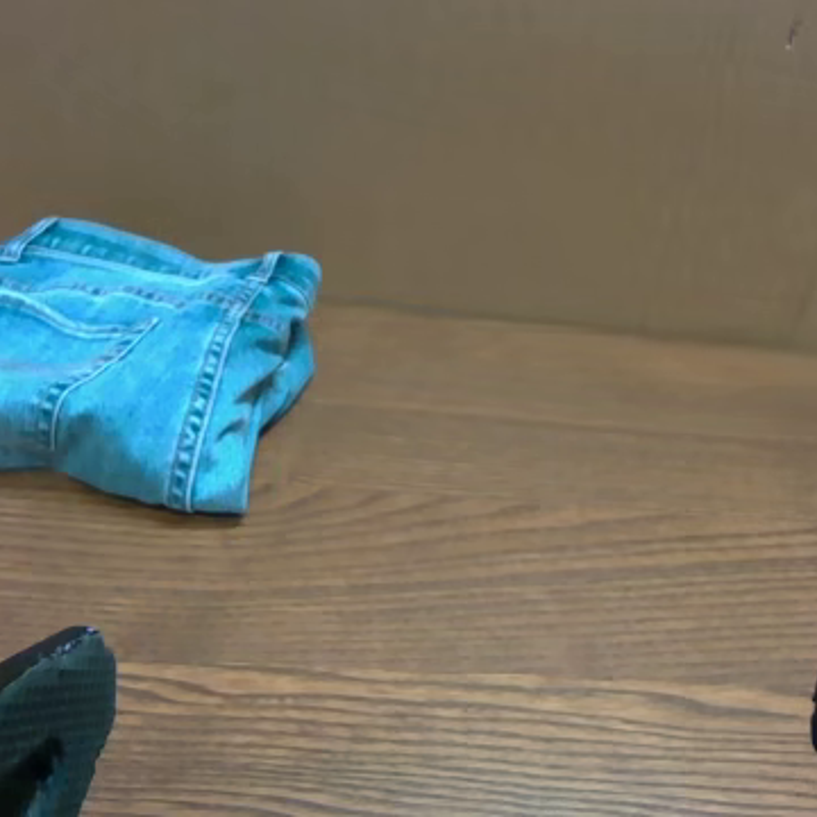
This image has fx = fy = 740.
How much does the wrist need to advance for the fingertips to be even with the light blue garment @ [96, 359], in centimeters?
Approximately 27.9 centimeters.

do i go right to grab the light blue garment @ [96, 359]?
No.

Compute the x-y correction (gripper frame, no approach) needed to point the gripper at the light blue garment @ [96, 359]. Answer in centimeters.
19.2 centimeters left; 7.1 centimeters down.

